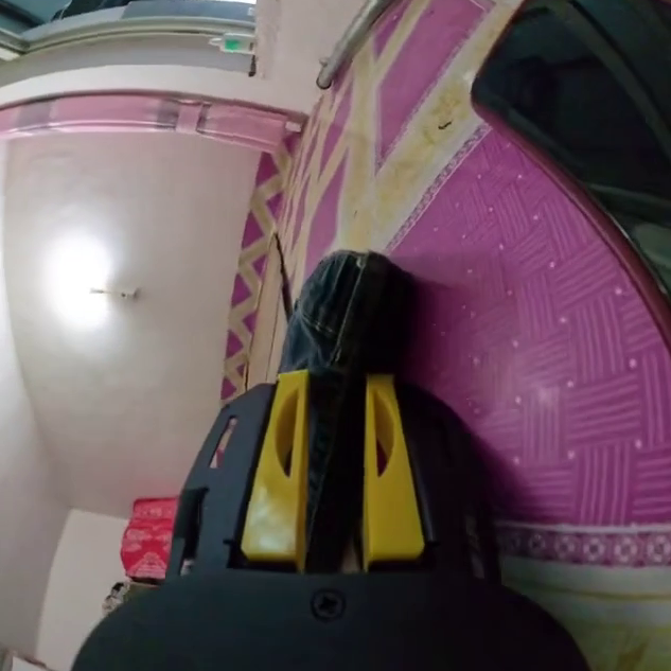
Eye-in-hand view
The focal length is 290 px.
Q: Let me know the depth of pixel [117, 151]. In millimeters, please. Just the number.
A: 1534
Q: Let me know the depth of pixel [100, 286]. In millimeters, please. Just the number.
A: 1911
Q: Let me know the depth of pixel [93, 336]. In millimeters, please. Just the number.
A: 2058
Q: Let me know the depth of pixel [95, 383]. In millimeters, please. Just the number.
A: 2238
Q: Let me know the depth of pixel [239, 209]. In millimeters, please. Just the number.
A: 1957
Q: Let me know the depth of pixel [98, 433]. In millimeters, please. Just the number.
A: 2463
